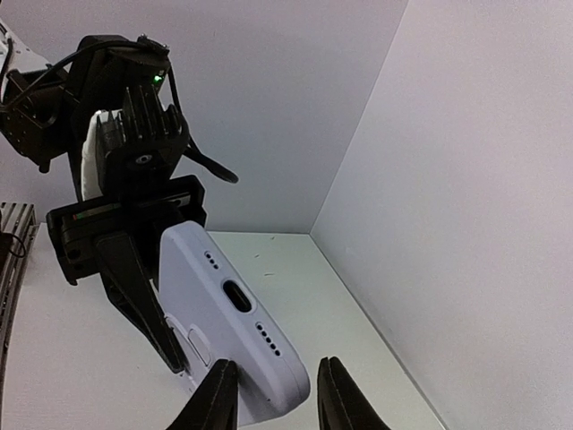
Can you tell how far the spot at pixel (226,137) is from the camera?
25.3 inches

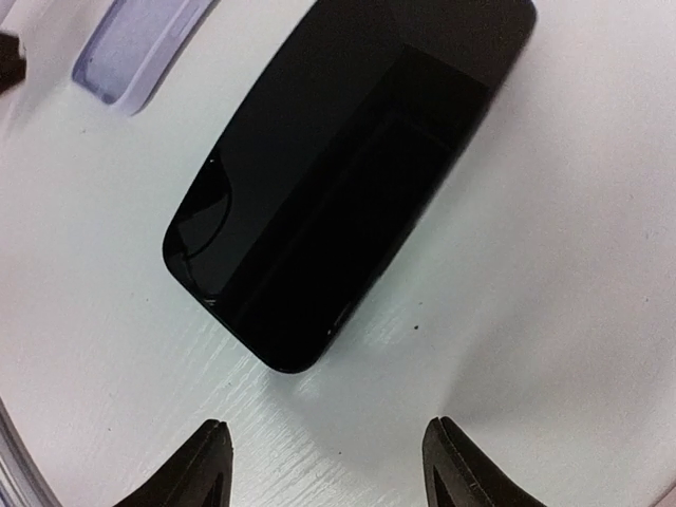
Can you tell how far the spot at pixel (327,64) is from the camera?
4.2 inches

